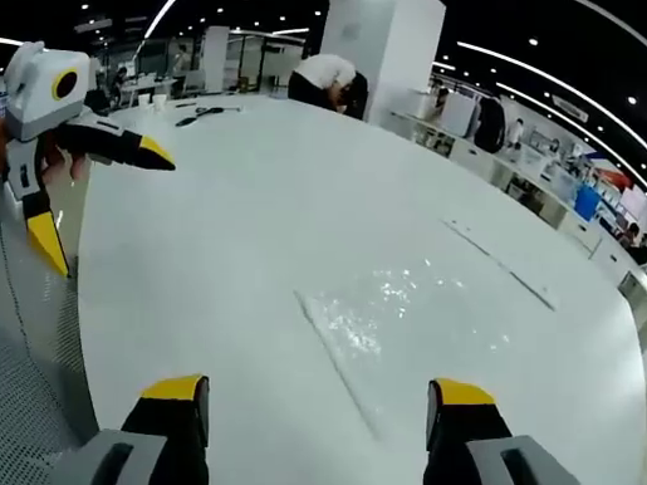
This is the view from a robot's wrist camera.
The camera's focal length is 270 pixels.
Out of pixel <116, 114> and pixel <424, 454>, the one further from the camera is pixel <116, 114>.
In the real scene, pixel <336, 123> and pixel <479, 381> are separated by 43.3 in, point to point.
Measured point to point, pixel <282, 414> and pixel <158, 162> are 9.9 in apart.
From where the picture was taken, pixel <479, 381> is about 8.3 in away.
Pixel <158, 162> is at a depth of 8.6 in.
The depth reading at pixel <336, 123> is 42.6 in.
